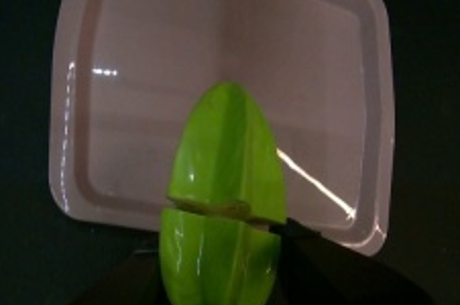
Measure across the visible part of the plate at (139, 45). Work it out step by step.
Actual size ≈ 21.5 cm
Edges: (54, 62), (393, 102)
Size in pixels = sqrt((393 - 54)^2 + (102 - 62)^2) = 341 px
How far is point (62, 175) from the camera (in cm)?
16.3
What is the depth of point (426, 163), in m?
0.227
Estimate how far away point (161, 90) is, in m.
0.184
